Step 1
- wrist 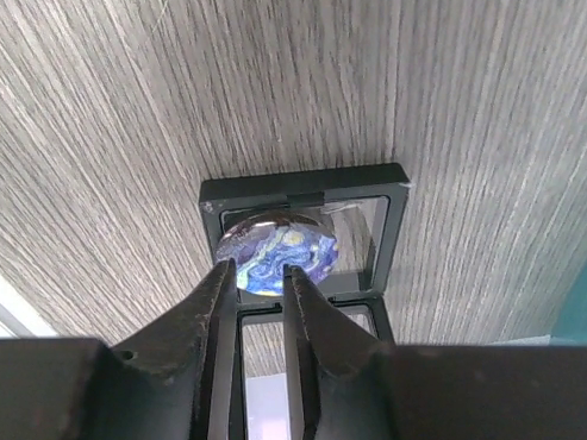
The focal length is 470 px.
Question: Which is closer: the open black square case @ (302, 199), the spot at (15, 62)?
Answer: The spot at (15, 62).

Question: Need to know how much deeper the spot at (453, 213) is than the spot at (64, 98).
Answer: ~5.7 cm.

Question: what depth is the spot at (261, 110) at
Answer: ~13.8 cm.

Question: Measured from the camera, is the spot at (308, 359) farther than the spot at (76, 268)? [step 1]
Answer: No.

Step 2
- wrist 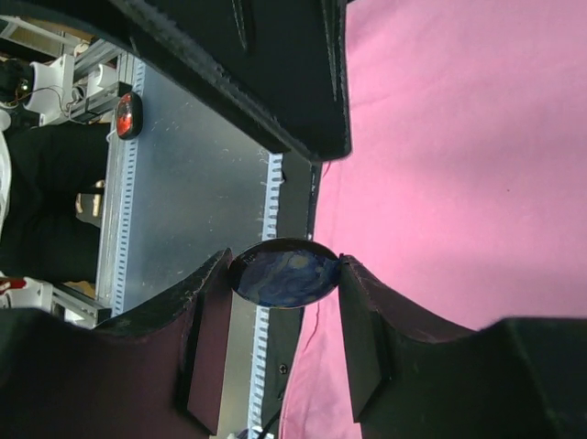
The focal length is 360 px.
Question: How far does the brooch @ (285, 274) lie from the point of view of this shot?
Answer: ~13.2 cm.

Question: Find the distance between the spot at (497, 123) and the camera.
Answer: ~27.2 cm.

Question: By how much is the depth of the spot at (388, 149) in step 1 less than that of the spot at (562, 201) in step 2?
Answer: 8.7 cm.

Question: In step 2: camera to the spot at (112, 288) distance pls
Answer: ~67.1 cm.

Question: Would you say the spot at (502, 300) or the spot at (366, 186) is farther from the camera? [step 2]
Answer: The spot at (366, 186).

